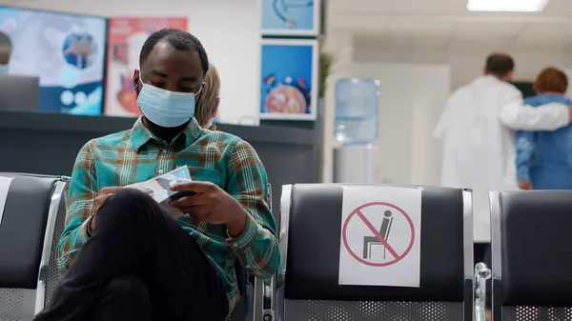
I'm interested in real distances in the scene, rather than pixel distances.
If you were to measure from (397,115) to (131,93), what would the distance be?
12.1 feet

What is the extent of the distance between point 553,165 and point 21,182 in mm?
3430

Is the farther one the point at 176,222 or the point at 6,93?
the point at 6,93

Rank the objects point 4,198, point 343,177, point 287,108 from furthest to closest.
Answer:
point 343,177
point 287,108
point 4,198

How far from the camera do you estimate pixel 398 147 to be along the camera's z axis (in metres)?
9.64

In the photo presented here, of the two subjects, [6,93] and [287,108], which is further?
[287,108]

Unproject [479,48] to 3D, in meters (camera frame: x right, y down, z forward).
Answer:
(2.50, -1.46, 10.06)

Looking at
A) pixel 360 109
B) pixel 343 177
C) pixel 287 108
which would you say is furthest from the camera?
pixel 360 109

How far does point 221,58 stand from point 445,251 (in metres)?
5.73

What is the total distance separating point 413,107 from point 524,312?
7.86 meters

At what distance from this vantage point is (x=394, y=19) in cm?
869

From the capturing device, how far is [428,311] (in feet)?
6.17

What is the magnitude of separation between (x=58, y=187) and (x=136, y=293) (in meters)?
0.66

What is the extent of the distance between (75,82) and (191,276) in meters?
5.23

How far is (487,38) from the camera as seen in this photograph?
9492 mm

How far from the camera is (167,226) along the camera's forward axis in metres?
1.53

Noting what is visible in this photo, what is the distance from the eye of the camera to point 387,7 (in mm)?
8180

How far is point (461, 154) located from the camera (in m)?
5.29

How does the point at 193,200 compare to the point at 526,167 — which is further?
the point at 526,167

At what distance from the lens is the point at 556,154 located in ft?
15.2

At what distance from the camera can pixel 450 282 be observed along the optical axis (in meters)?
1.86

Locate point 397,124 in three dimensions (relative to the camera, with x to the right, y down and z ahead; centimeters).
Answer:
(139, -45, 968)

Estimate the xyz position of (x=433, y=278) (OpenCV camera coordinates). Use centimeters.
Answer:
(35, 28, 186)
